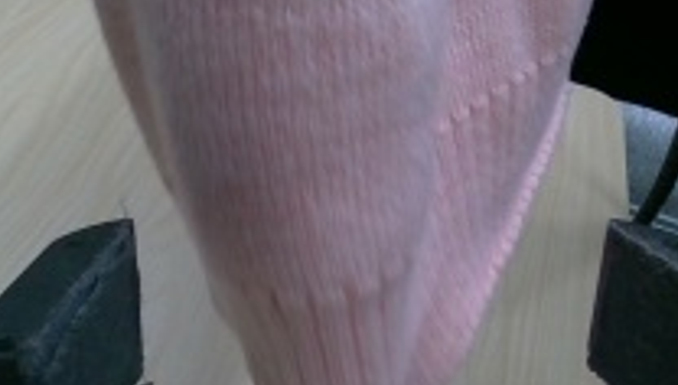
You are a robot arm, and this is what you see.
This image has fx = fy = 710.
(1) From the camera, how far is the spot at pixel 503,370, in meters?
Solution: 0.343 m.
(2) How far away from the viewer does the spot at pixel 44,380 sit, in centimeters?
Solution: I'd say 6.6 cm.
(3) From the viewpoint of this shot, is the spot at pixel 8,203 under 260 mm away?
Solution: no
